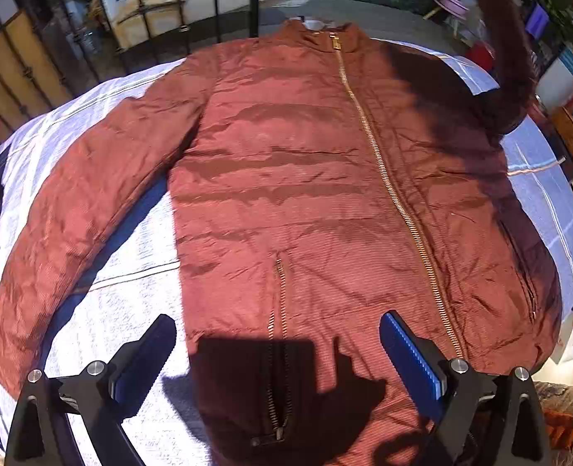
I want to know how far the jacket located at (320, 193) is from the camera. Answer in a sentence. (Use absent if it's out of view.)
Looking through the camera, the jacket located at (320, 193) is about 0.247 meters away.
